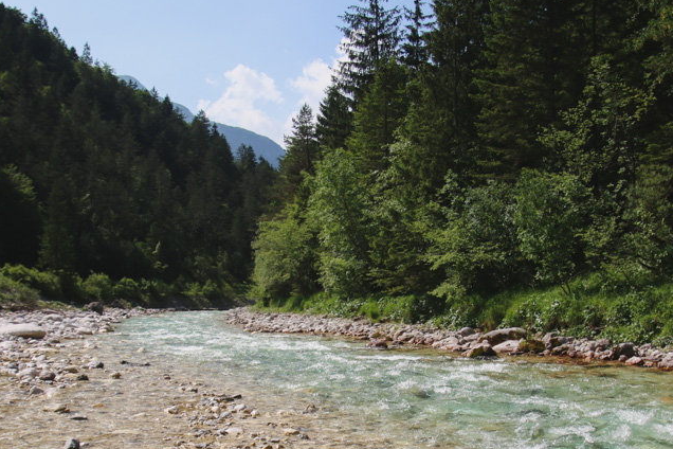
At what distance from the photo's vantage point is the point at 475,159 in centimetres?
2299

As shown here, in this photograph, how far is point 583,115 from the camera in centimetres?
1936

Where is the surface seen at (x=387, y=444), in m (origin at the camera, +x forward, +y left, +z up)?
(5.91, -0.64, -2.75)

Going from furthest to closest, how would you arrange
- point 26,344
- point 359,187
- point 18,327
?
point 359,187 > point 18,327 > point 26,344

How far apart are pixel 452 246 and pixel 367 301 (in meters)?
6.97

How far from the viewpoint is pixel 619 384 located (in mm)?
8950

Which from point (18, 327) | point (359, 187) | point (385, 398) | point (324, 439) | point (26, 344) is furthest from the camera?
point (359, 187)

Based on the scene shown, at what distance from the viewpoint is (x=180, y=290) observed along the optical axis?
70133 millimetres

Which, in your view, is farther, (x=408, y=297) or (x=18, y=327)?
(x=408, y=297)

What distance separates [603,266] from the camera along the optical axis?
15119 mm

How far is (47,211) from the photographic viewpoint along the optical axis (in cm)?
5991

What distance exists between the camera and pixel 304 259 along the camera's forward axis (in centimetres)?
3243

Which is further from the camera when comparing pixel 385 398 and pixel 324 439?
pixel 385 398

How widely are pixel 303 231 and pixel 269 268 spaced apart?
3653 millimetres

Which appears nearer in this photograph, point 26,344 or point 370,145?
point 26,344

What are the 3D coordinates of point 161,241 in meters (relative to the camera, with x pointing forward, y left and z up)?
(77.94, 28.10, -2.99)

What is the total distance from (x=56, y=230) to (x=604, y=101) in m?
50.4

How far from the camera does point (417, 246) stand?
21065 millimetres

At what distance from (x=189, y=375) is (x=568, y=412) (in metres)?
7.66

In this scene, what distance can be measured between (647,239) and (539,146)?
23.3 ft

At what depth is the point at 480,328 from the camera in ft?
55.0

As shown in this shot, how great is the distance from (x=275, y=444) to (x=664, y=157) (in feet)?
52.3

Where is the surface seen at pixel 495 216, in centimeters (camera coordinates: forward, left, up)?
(1829, -583, 23)
